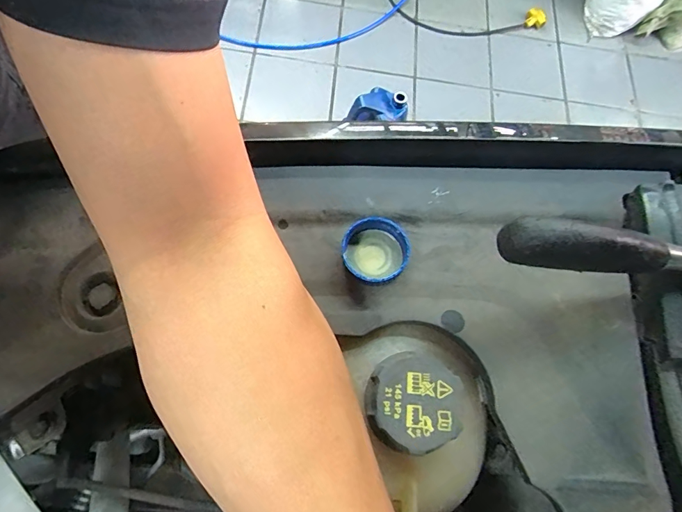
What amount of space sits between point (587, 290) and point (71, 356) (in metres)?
0.343

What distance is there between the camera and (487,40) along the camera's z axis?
5.890 ft

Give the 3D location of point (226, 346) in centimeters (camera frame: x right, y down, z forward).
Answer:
(-5.4, 4.3, 19.8)

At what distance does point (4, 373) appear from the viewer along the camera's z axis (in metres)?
0.271

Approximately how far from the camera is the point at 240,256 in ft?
0.687

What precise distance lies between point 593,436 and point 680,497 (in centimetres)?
5.2

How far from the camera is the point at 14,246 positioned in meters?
0.298

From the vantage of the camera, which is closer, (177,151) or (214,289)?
(177,151)

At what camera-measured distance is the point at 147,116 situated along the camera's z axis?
16.8 centimetres

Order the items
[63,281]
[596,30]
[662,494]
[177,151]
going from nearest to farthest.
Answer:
[177,151] < [662,494] < [63,281] < [596,30]

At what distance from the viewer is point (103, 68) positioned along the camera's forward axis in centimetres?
15.8

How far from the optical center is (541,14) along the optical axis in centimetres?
182.6

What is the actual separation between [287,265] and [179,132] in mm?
87

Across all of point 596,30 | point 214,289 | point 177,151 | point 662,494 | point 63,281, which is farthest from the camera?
point 596,30

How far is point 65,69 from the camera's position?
0.160 metres

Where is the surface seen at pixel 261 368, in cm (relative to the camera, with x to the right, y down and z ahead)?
(-3.8, 5.4, 20.0)

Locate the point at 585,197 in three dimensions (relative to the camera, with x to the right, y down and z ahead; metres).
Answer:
(0.178, -0.043, 0.306)

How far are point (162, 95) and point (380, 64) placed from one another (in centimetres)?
182.2

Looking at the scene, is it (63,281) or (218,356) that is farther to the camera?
(63,281)

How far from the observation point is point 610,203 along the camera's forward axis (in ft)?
1.009

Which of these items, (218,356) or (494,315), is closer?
(218,356)

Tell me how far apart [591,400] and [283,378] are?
0.200 meters

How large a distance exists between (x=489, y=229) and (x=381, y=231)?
76 millimetres
